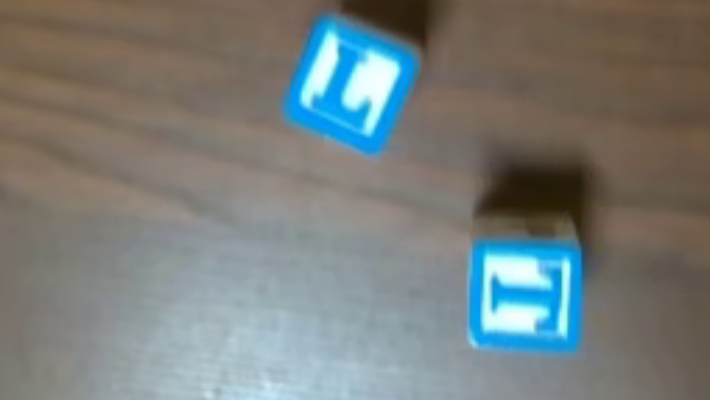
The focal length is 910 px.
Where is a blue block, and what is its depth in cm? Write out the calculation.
Pixel: (361, 68)
Edge pixels: (330, 139), (372, 33)
Size in pixels = √((372 - 330)² + (139 - 33)²) = 114 px
Physical size ≈ 3.2 cm
Depth = focal length · physical size / size in pixels = 910 · 3.2 / 114 = 25.5 cm
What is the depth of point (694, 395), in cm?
27.4
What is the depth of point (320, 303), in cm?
29.5
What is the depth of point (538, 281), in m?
0.25
